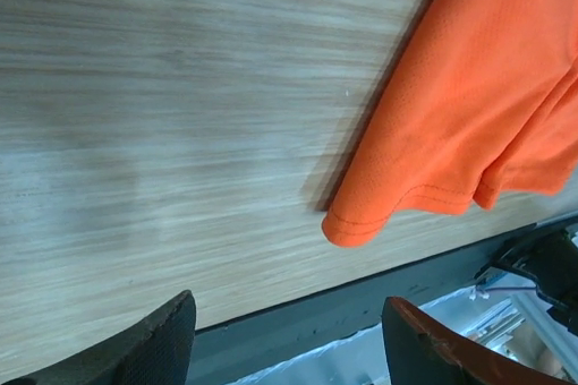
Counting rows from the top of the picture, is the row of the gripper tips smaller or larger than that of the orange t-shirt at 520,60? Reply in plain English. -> The row number is larger for the gripper tips.
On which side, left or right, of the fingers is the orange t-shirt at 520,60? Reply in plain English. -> right
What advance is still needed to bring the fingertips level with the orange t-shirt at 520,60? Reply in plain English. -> Approximately 2.9 inches.
